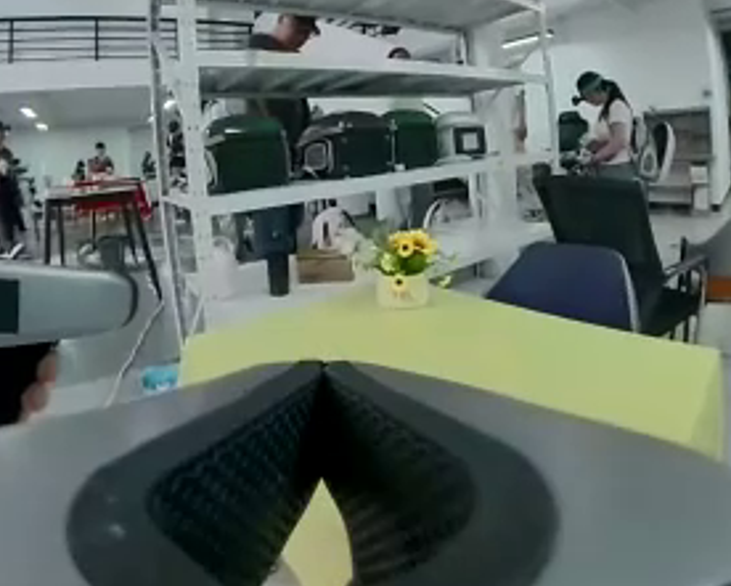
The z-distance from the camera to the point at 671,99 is 4.1 m.
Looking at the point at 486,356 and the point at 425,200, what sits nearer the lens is the point at 486,356.
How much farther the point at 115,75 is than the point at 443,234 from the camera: 2.8 m.
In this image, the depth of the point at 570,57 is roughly 4.9 m.
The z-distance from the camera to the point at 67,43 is 4.5 m.
